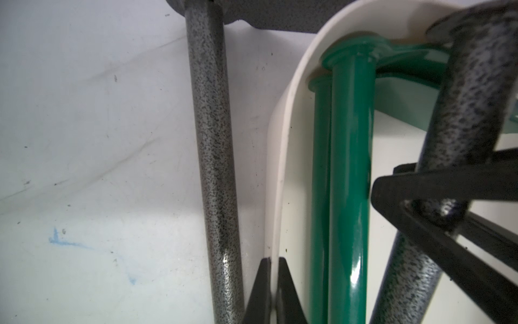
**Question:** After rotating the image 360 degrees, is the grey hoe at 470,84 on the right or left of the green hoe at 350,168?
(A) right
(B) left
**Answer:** (A)

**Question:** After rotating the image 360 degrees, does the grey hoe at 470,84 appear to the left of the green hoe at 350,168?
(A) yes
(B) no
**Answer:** (B)

